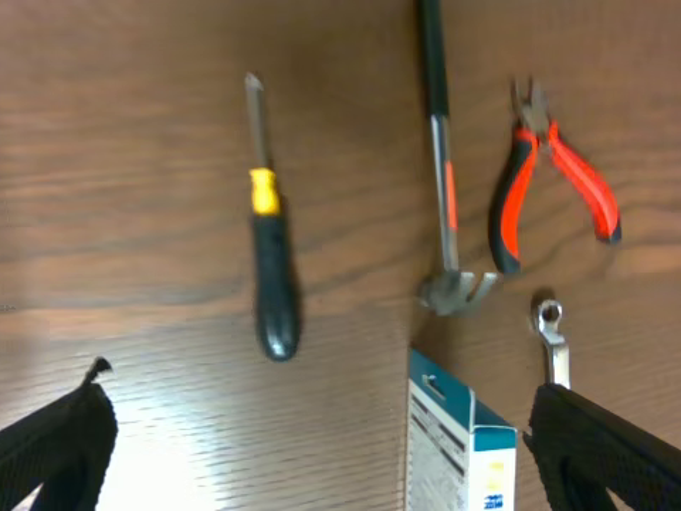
Depth-wise, the surface at [585, 486] or the surface at [490, 484]: which comes first?
The surface at [585, 486] is closer.

am i right that the surface at [67, 203] is further from camera than the surface at [559, 403]
Yep

Compute the depth of the surface at [603, 243] in camera coordinates. Round it.
29 cm from the camera.

What's the camera's distance to the surface at [48, 101]? Round it.
Maybe 22 cm.

